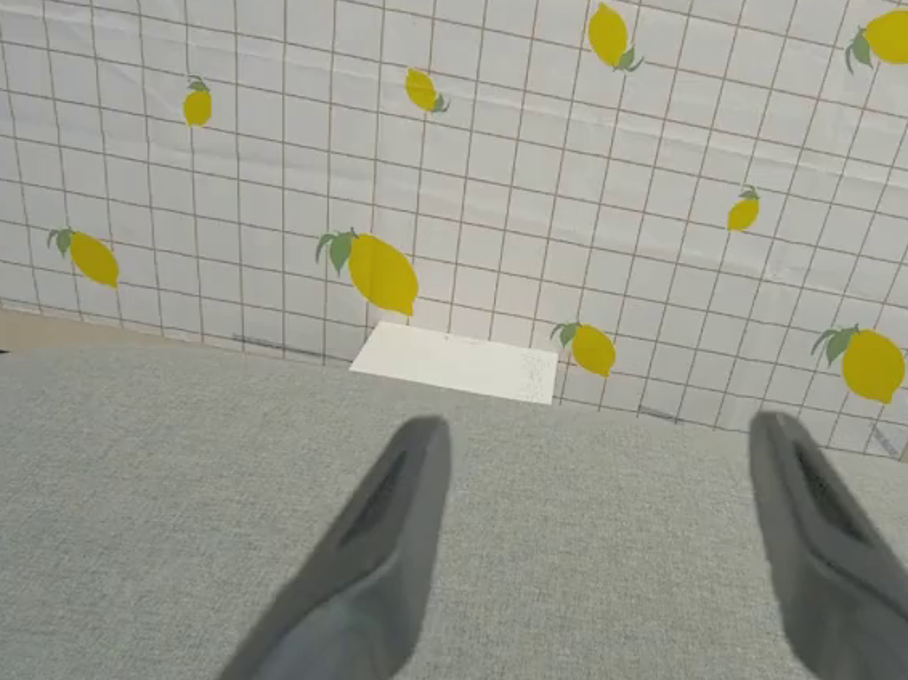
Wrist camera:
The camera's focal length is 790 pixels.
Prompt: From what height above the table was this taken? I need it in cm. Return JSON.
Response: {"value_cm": 21}

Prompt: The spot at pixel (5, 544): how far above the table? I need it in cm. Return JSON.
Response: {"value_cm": 0}

